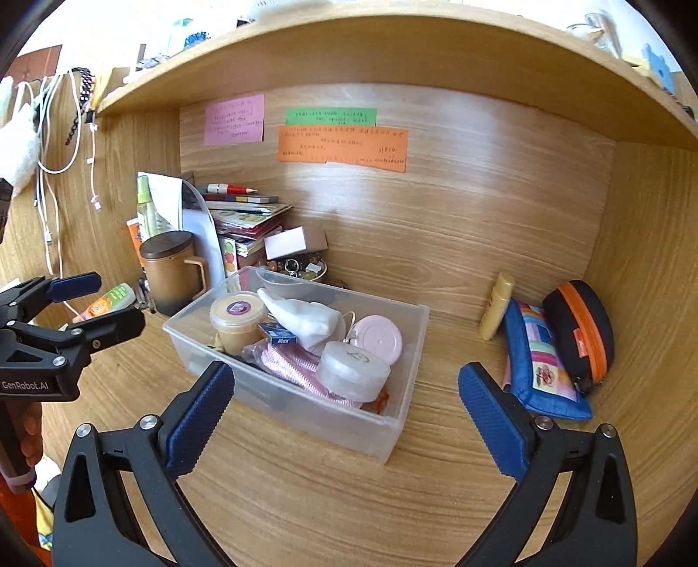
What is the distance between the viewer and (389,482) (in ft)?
0.63

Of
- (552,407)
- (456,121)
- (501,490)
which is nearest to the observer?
(501,490)

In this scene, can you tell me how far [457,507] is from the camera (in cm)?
16.3

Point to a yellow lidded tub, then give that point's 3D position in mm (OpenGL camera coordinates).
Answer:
[237, 321], at (-114, -34, -273)

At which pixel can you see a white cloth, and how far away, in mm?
(305, 321), 253 mm

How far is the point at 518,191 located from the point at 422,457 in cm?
35.0

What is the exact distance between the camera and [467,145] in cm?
29.7

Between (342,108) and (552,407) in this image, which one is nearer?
(552,407)

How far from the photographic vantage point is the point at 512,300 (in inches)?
13.65

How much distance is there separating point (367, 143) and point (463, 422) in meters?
0.38

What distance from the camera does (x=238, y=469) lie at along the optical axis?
190mm

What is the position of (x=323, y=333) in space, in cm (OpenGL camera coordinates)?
(-1.9, -4.0, -24.4)

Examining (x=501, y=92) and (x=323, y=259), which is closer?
(x=501, y=92)

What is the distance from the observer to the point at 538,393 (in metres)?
0.21

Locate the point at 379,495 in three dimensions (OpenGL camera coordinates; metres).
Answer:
(0.030, -0.177, -0.181)

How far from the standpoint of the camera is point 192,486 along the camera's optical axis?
163 mm

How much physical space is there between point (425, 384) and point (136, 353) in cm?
39.2

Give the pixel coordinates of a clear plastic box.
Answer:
(401, 418)

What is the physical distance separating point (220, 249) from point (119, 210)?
9.99 inches

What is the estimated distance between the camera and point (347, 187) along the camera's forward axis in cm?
38.9

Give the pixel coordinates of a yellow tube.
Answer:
(497, 305)
